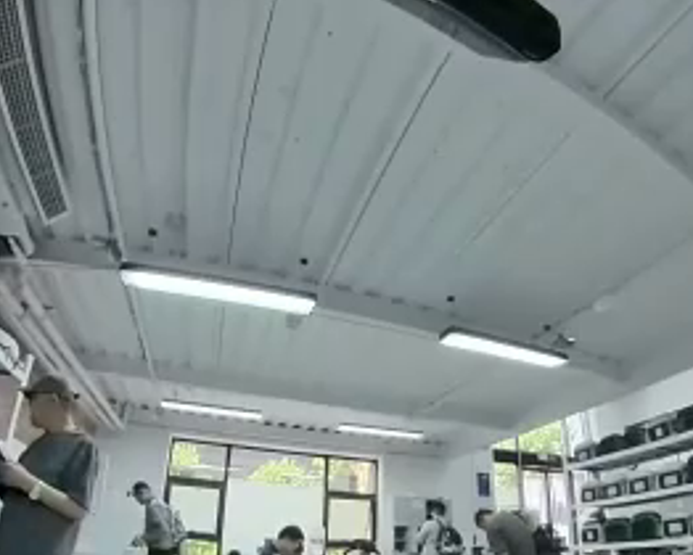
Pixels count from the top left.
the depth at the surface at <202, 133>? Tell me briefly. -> The camera sees the surface at <202, 133> at a depth of 199.4 cm.
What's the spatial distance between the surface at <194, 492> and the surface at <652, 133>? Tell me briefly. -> The 3D distance between the surface at <194, 492> and the surface at <652, 133> comes to 535.7 cm.
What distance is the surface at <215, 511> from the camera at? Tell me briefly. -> The range from the camera to the surface at <215, 511> is 413.7 cm.
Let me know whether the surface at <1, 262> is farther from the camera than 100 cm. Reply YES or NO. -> YES.
